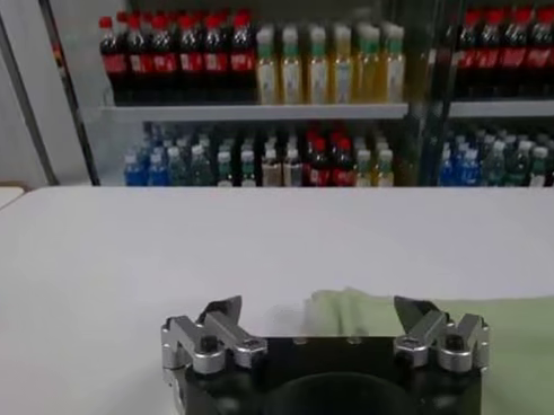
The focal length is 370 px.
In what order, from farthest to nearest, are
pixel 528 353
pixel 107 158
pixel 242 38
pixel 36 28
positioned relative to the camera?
pixel 36 28 → pixel 107 158 → pixel 242 38 → pixel 528 353

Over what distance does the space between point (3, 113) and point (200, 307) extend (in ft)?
6.448

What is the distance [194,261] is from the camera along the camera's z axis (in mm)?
322

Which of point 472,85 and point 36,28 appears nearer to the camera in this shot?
point 472,85

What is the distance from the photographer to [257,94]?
43.15 inches

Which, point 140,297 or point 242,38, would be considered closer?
point 140,297

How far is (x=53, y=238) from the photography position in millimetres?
361

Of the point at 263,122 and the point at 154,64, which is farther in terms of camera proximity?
the point at 263,122

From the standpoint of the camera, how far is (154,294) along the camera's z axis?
29.0cm

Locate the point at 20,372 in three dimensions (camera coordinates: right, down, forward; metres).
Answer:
(-0.159, 0.103, 0.238)

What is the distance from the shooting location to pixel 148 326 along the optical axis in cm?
26.3

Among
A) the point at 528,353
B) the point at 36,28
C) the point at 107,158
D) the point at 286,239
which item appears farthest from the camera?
the point at 36,28

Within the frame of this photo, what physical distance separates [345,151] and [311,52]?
0.991 feet

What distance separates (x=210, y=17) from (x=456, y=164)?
0.854m

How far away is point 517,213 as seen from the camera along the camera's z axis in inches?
14.11

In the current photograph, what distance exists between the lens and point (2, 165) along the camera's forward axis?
187.7cm

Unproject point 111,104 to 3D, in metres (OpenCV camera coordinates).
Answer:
(-0.490, -0.305, 1.129)

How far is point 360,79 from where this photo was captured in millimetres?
1060

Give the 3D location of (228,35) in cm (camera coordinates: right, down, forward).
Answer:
(-13.2, -47.3, 103.1)

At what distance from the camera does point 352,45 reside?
106.3cm

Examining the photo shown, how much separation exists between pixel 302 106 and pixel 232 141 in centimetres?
31.3

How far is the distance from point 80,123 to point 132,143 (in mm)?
229

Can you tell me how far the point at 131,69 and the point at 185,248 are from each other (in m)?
0.911
